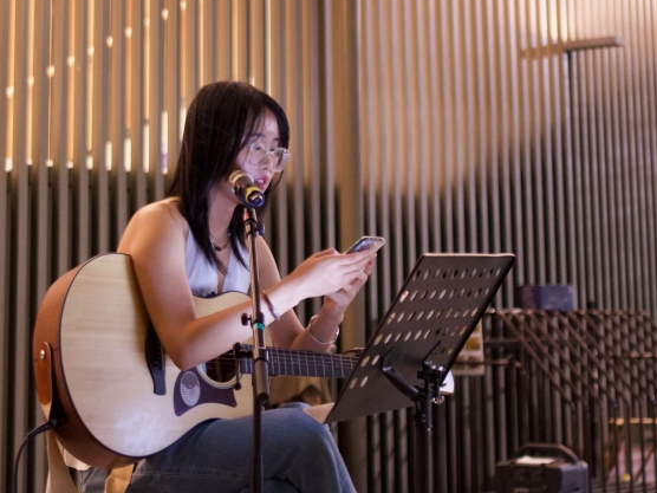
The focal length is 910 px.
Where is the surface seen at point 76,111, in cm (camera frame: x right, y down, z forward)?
(-108, -58, 389)

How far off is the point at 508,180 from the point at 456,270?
379 centimetres

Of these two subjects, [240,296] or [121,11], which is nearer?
[240,296]

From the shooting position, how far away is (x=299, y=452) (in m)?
2.06

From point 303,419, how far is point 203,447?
24cm

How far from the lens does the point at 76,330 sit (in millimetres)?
2126

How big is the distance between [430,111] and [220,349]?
352 centimetres

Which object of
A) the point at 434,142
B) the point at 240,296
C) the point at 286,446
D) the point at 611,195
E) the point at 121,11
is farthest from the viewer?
the point at 611,195

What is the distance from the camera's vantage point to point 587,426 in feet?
17.4

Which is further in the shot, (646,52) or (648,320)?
(646,52)

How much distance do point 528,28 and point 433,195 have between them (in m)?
1.54

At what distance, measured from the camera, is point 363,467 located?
4710mm

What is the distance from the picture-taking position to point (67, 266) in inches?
151

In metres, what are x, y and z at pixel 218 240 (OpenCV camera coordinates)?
(-0.31, -0.02, 2.56)

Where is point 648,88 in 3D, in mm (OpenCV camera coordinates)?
(2499, -1238, 7151)

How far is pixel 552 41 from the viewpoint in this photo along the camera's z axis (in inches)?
247

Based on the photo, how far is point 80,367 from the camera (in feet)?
6.85

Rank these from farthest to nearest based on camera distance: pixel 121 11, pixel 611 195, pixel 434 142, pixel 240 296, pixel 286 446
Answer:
1. pixel 611 195
2. pixel 434 142
3. pixel 121 11
4. pixel 240 296
5. pixel 286 446

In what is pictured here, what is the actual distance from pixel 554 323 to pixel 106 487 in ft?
12.0

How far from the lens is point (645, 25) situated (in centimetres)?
723

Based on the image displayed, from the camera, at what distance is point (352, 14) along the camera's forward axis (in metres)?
4.94

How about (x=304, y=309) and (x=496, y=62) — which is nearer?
(x=304, y=309)

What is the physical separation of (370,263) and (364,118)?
270 cm
